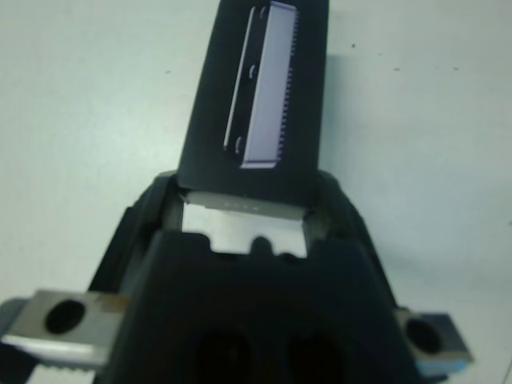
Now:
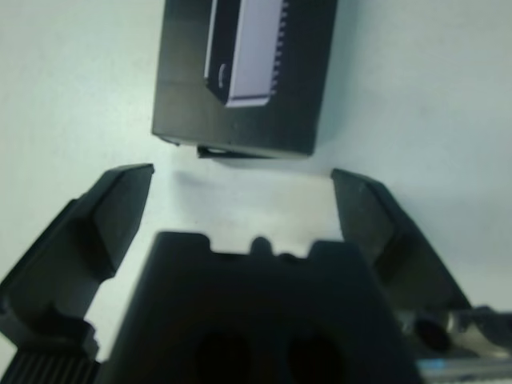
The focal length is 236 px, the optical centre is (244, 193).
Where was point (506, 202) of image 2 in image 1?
[443, 268]
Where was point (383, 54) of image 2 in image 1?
[346, 152]
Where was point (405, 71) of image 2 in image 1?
[361, 165]
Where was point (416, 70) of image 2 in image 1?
[369, 165]
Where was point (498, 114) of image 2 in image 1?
[433, 200]
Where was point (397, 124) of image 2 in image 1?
[355, 201]
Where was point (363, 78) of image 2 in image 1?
[331, 167]
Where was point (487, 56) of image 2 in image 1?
[425, 157]
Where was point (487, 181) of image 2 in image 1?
[426, 250]
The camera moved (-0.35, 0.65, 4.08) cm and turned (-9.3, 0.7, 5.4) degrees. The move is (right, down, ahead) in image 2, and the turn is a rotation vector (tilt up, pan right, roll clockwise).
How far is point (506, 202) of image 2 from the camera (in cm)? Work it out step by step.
In image 1: (443, 268)
Lens distortion: too large to triangulate
Depth ≈ 11.1 cm
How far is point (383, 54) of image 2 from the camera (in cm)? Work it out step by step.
In image 1: (346, 152)
Lens distortion: small
Without the rotation = (346, 152) rotated by (9.3, -0.7, -5.4) degrees = (341, 102)
Shift in y = 102 - 54 = 48 px
Pixels from centre = 102 - 193 = -91 px
Depth = (focal length · move down - pixels from centre · move ahead) / shift = (236 · 0.65 - (-91) · 4.08) / 48 = (153.4 - (-371.28)) / 48 = 524.68 / 48 = 10.9 cm
